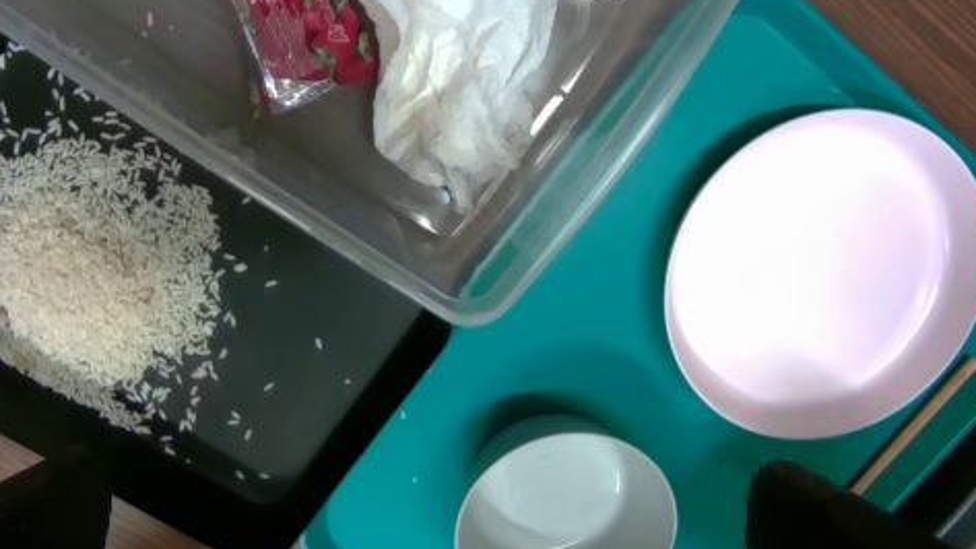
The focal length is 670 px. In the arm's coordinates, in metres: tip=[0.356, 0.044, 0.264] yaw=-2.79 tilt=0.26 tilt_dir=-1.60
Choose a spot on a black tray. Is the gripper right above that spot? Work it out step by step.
Black tray: at (248, 521)
Where the gripper would land: (380, 204)
Offset right in the picture ~ -0.077 m
Offset up in the picture ~ -0.184 m
Picture right, in the arm's axes = (cos(yaw), sin(yaw)) = (cos(-2.79), sin(-2.79)) = (-0.939, -0.344)
Picture up, in the arm's axes = (-sin(yaw), cos(yaw)) = (0.344, -0.939)
Move = offset right * picture right + offset up * picture up = -0.077 * (-0.939, -0.344) + (-0.184) * (0.344, -0.939) = (0.009, 0.199) m
Goal = tip + move = (0.356, 0.044) + (0.009, 0.199) = (0.365, 0.243) m
Distance to move = sqrt(0.009**2 + 0.199**2) = 0.199 m
Lined up (within 0.02 m)? 0.199 >= 0.02, so no
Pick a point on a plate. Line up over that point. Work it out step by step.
Plate: at (830, 259)
Where the gripper would land: (380, 204)
Offset right in the picture ~ 0.257 m
Offset up in the picture ~ -0.031 m
Picture right, in the arm's axes = (cos(yaw), sin(yaw)) = (cos(-2.79), sin(-2.79)) = (-0.939, -0.344)
Picture up, in the arm's axes = (-sin(yaw), cos(yaw)) = (0.344, -0.939)
Move = offset right * picture right + offset up * picture up = 0.257 * (-0.939, -0.344) + (-0.031) * (0.344, -0.939) = (-0.252, -0.059) m
Goal = tip + move = (0.356, 0.044) + (-0.252, -0.059) = (0.104, -0.015) m
Distance to move = sqrt((-0.252)**2 + (-0.059)**2) = 0.259 m
Lined up before the move (within 0.02 m)? 0.259 >= 0.02, so no
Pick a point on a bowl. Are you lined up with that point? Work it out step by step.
Bowl: at (568, 506)
Where the gripper would land: (380, 204)
Offset right in the picture ~ 0.112 m
Offset up in the picture ~ -0.185 m
Picture right, in the arm's axes = (cos(yaw), sin(yaw)) = (cos(-2.79), sin(-2.79)) = (-0.939, -0.344)
Picture up, in the arm's axes = (-sin(yaw), cos(yaw)) = (0.344, -0.939)
Move = offset right * picture right + offset up * picture up = 0.112 * (-0.939, -0.344) + (-0.185) * (0.344, -0.939) = (-0.169, 0.135) m
Goal = tip + move = (0.356, 0.044) + (-0.169, 0.135) = (0.187, 0.179) m
Distance to move = sqrt((-0.169)**2 + 0.135**2) = 0.216 m
Lined up (within 0.02 m)? 0.216 >= 0.02, so no
